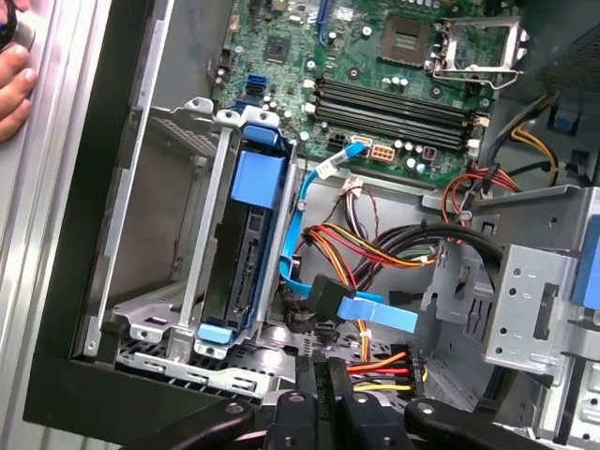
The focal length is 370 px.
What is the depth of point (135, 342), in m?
0.195
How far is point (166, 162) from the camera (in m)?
0.278
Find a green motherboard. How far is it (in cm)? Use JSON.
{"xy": [357, 53], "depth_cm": 33.0}
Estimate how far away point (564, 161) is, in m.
0.333
